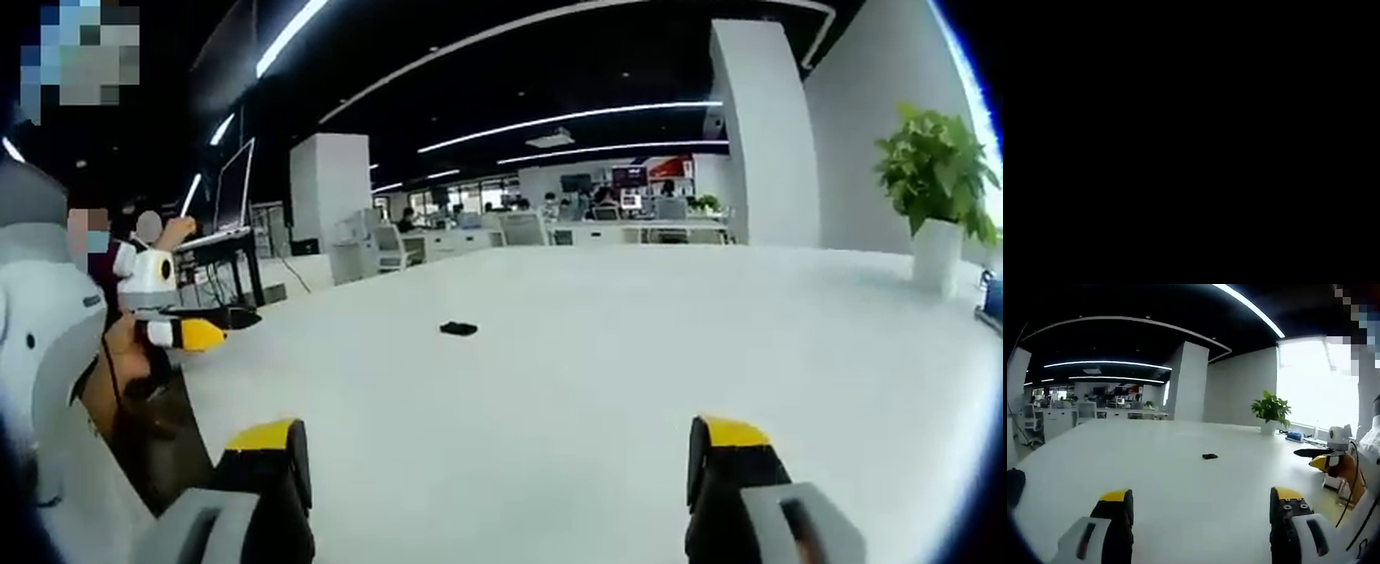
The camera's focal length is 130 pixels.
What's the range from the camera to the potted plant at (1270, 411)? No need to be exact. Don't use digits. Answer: Three feet
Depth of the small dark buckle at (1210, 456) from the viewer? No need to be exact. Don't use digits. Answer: One foot
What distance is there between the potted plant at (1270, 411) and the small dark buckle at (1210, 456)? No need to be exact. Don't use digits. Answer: Three feet
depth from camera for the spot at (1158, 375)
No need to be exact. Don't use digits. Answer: Eighteen feet
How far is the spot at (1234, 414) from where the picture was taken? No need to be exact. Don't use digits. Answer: Ten feet
